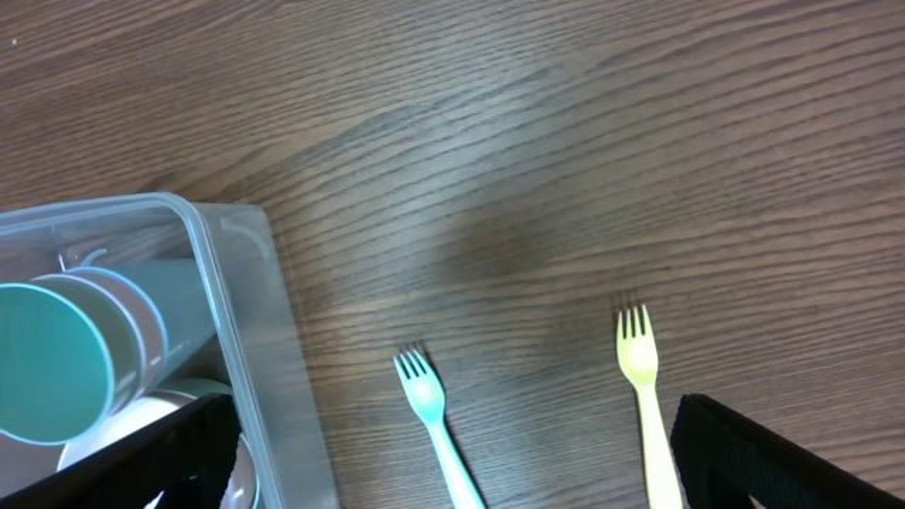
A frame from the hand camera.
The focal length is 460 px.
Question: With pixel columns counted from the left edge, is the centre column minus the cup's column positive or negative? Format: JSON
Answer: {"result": "positive"}

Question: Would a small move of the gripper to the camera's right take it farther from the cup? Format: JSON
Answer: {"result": "yes"}

